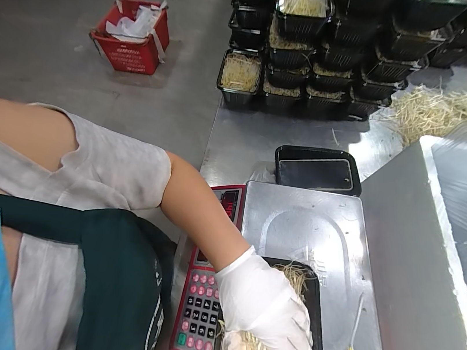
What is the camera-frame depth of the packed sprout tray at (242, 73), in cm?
66.5
